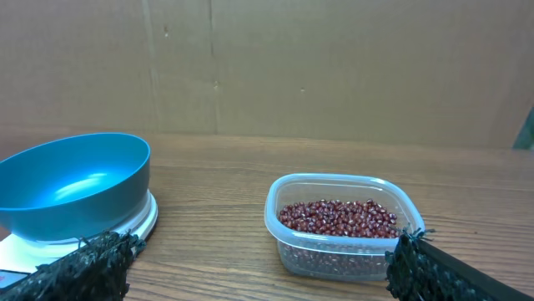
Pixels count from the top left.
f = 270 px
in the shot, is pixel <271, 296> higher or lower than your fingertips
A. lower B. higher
A
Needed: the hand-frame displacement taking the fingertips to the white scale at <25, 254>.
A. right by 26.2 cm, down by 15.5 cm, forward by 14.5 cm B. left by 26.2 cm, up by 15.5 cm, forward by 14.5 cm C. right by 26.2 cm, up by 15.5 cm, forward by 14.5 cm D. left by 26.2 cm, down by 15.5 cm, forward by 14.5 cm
D
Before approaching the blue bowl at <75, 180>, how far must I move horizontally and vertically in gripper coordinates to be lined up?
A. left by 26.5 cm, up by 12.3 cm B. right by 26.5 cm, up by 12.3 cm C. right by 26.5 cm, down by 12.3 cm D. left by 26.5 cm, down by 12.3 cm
D
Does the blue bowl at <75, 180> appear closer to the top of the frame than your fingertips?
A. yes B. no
A
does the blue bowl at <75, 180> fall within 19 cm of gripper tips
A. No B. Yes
A
